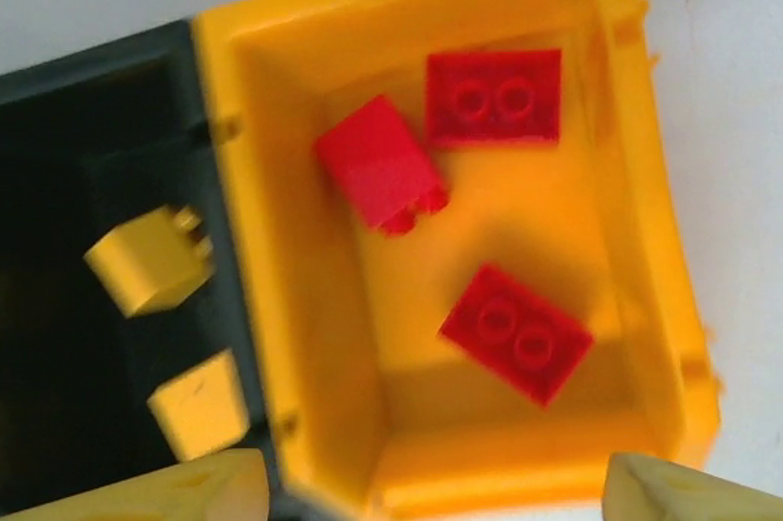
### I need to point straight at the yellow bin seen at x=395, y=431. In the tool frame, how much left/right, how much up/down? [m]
Left 0.016m; down 0.095m.

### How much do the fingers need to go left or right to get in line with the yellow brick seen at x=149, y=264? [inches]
Left 4.4in.

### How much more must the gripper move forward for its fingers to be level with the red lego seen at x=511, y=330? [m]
0.110m.

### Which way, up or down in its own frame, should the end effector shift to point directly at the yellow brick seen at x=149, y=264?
Down.

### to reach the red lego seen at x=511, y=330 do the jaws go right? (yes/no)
Yes.

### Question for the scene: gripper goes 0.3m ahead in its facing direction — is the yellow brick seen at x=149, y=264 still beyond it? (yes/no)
No.

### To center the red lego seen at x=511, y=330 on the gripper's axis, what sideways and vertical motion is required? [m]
Right 0.028m; down 0.041m.

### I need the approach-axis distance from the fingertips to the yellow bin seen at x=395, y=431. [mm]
117mm.

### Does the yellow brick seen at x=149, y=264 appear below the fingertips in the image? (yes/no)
No.

